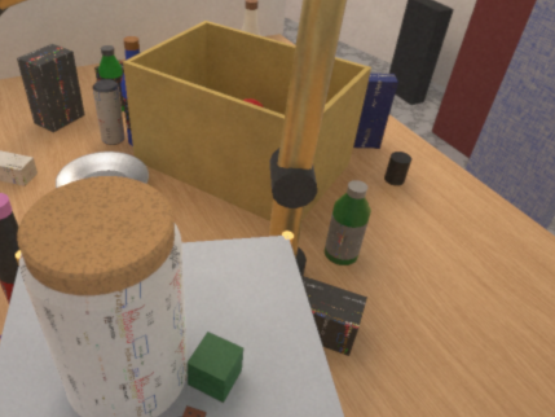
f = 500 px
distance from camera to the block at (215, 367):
12.6 inches
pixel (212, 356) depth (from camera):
12.9 inches
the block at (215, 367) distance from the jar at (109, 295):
4.6 inches
